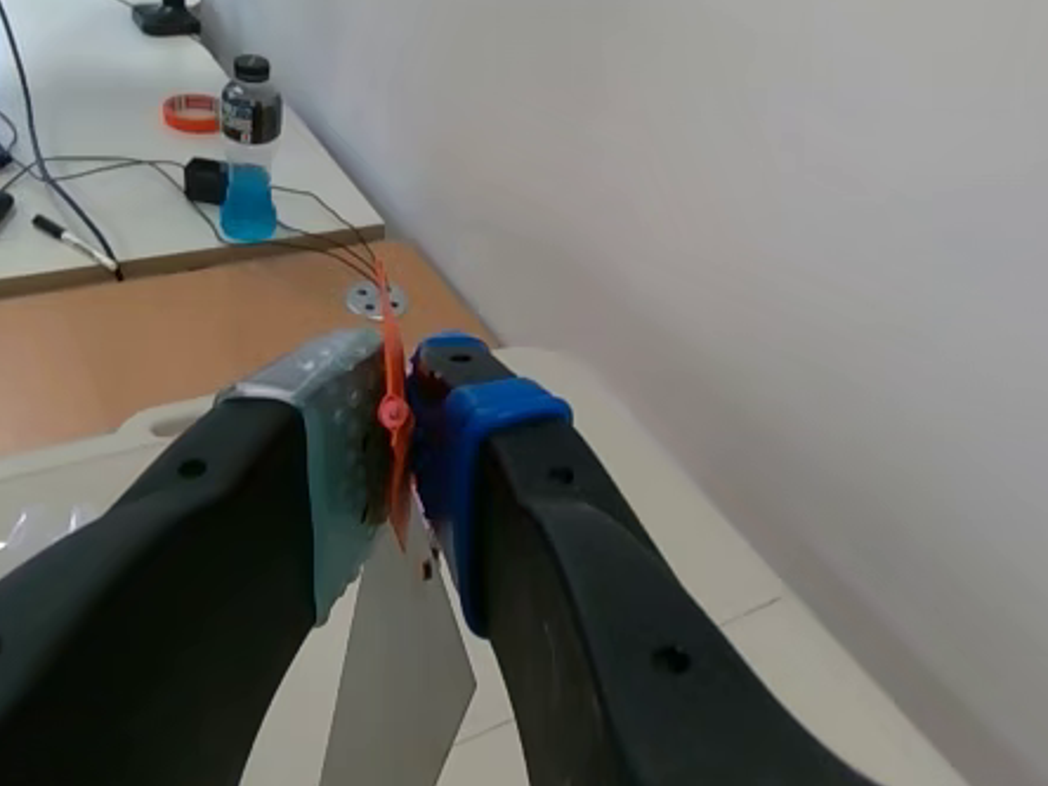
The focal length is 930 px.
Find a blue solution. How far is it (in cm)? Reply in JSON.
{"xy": [251, 204], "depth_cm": 112.4}
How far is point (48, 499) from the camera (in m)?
0.53
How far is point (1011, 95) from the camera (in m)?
0.54
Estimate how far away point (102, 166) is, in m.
1.20
